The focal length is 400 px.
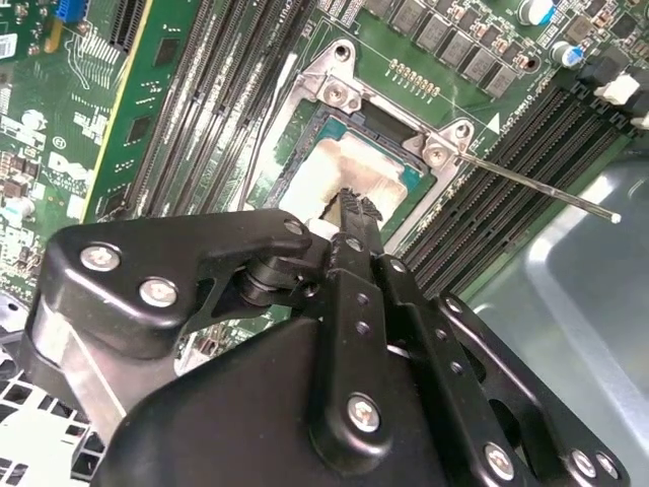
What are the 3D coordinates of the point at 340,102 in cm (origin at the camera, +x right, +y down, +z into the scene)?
(0.7, -5.1, 14.8)

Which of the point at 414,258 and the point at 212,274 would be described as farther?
the point at 414,258

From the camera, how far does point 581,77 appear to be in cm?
13.5

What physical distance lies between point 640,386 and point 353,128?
0.422ft

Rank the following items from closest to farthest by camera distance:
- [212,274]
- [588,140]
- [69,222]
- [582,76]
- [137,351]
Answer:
[137,351] < [212,274] < [582,76] < [588,140] < [69,222]

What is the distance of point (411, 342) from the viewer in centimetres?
9.4

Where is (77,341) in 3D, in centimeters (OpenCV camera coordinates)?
(-4.0, 1.6, 6.5)

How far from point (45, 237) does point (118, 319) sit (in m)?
0.162

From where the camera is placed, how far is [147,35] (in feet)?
0.373

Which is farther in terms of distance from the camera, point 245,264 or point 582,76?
point 582,76

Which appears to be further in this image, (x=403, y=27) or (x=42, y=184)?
(x=42, y=184)

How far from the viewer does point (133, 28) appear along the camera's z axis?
0.431 ft

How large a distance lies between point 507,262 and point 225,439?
0.567ft

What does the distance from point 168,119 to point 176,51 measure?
2.7 cm

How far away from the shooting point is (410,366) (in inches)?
3.51

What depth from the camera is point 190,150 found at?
0.532ft

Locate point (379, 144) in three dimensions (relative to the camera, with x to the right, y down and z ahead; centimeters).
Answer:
(2.2, -3.8, 15.8)

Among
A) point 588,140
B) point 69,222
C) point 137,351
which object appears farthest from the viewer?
point 69,222

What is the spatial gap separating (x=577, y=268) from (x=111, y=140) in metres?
0.183

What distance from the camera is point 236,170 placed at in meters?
0.168

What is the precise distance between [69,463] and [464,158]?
26.1 cm

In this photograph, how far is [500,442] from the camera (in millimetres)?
70

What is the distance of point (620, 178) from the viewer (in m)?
0.163
